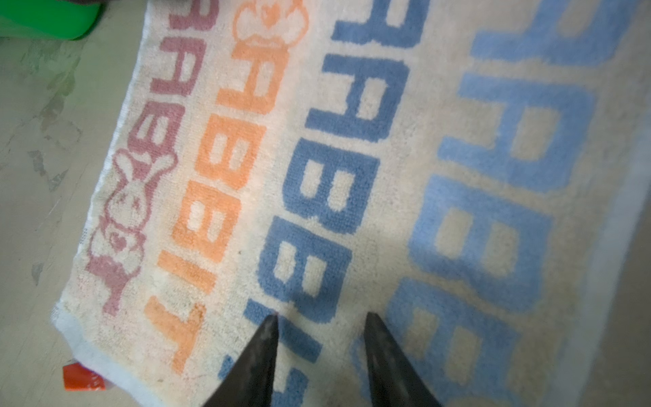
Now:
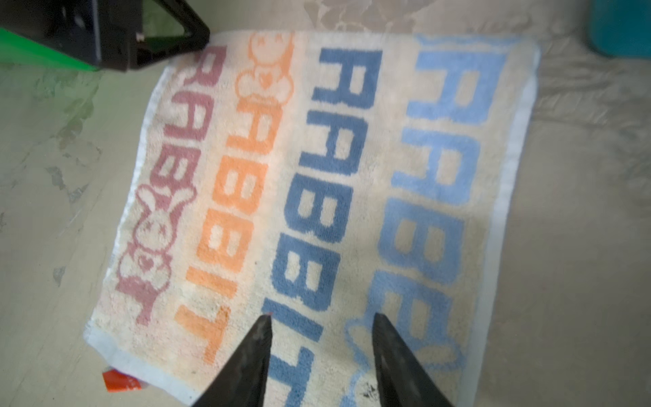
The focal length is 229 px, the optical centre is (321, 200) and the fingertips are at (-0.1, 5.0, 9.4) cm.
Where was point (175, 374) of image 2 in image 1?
[141, 378]
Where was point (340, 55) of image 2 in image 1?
out of view
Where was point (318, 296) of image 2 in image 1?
[318, 304]
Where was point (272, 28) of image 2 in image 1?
out of view
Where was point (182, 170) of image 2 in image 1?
[163, 132]
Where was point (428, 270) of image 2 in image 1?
[486, 287]
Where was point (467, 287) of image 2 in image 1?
[550, 320]
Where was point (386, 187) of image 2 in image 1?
[429, 160]
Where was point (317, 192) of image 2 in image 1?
[327, 164]
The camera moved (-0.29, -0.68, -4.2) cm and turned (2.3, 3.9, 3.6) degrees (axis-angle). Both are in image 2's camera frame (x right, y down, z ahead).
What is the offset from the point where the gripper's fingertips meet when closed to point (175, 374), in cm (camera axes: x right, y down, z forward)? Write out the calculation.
Match in image 1: (141, 378)
Lens distortion: small
Corrected for the turn = (141, 378) rotated by (-2.3, -3.9, -3.6) degrees = (120, 417)
Parallax in x = 120 − 175 = -55 px
Pixels from centre = 120 − 321 = -201 px
Depth = (focal length × move right − pixels from centre × move ahead) ÷ parallax = (229 × (-0.29) − (-201) × (-4.2)) ÷ (-55) = (-66.41 − 844.2) ÷ (-55) = -910.61 ÷ (-55) = 16.6 cm
Right of the camera ≈ -10.7 cm
Down from the camera ≈ 11.9 cm
From the fingertips = (right, down, depth) − fingertips = (-10.7, 11.9, 16.6) − (-0.1, 5.0, 9.4) = (-10.6, 6.9, 7.2) cm
Would the fingertips close on that exact spot? no
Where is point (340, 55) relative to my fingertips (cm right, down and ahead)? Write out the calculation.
Match in image 1: out of view, so can't triangulate
Estimated depth ≈ 16.5 cm
Right of the camera ≈ 1.3 cm
Down from the camera ≈ -9.8 cm
From the fingertips = (right, down, depth) − fingertips = (1.3, -9.8, 16.5) − (-0.1, 5.0, 9.4) = (1.4, -14.8, 7.1) cm
Would the fingertips close on that exact spot? no
